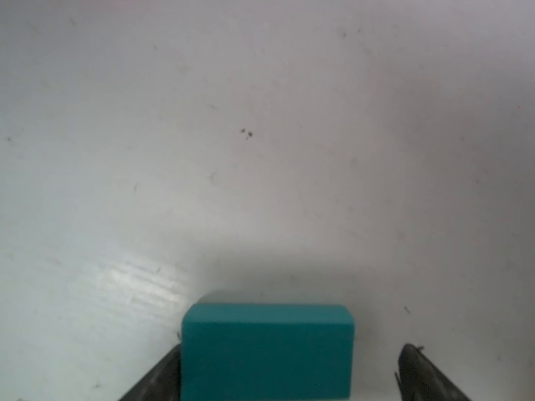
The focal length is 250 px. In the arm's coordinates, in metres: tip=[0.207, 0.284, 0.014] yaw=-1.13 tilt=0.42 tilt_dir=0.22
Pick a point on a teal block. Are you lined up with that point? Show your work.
Teal block: at (267, 350)
Spot straight below the gripper: (300, 360)
Offset right in the image: about -0.012 m
Offset up in the image: about 0.009 m
Image right, in the arm's axes = (cos(yaw), sin(yaw)) = (cos(-1.13), sin(-1.13)) = (0.427, -0.904)
Image up, in the arm's axes = (-sin(yaw), cos(yaw)) = (0.904, 0.427)
Move = offset right * image right + offset up * image up = -0.012 * (0.427, -0.904) + 0.009 * (0.904, 0.427) = (0.003, 0.015) m
Goal = tip + move = (0.207, 0.284) + (0.003, 0.015) = (0.210, 0.299) m
Distance to move = sqrt(0.003^2 + 0.015^2) = 0.015 m
Lined up (within 0.02 m)? 0.015 < 0.02, so yes
